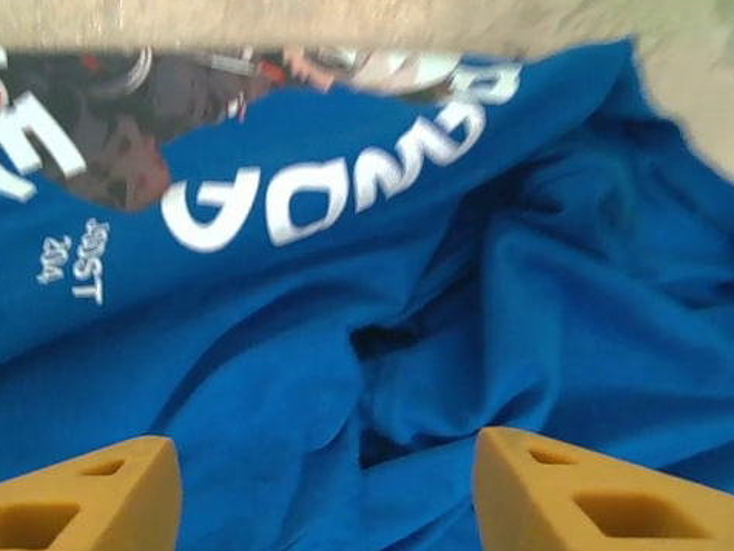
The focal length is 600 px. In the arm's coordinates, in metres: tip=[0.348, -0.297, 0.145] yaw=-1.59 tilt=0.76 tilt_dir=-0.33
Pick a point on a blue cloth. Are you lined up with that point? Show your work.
Blue cloth: pixel (566, 281)
Where the gripper would land if it went straight down: (236, 430)
Offset right in the image ≈ 0.121 m
Offset up in the image ≈ 0.051 m
Image right, in the arm's axes = (cos(yaw), sin(yaw)) = (cos(-1.59), sin(-1.59)) = (-0.019, -1.000)
Image up, in the arm's axes = (-sin(yaw), cos(yaw)) = (1.000, -0.019)
Move = offset right × image right + offset up × image up = 0.121 × (-0.019, -1.000) + 0.051 × (1.000, -0.019) = (0.049, -0.122) m
New position = tip + move = (0.348, -0.297) + (0.049, -0.122) = (0.397, -0.419) m
Distance to move = √(0.049² + (-0.122)²) = 0.131 m
Lined up (within 0.02 m)? 0.131 ≥ 0.02, so no
